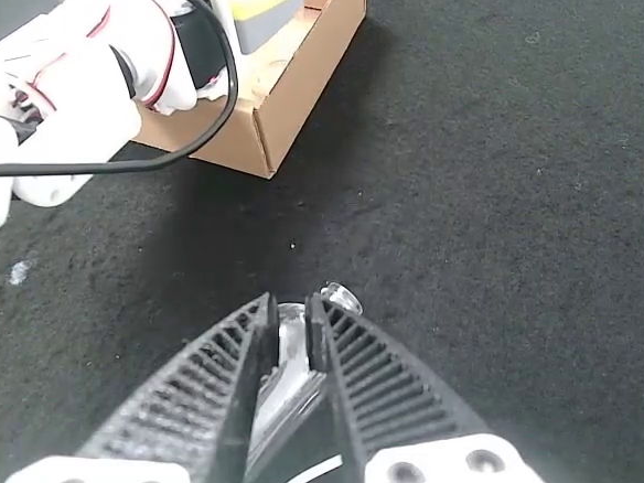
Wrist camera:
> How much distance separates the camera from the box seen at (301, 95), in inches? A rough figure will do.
10 in.
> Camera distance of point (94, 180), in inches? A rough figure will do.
11 in.
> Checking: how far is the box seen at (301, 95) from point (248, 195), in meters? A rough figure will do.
0.06 m.
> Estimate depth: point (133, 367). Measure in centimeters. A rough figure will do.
21 cm.
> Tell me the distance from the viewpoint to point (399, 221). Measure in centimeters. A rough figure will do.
24 cm.
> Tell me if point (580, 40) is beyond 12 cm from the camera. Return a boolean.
True
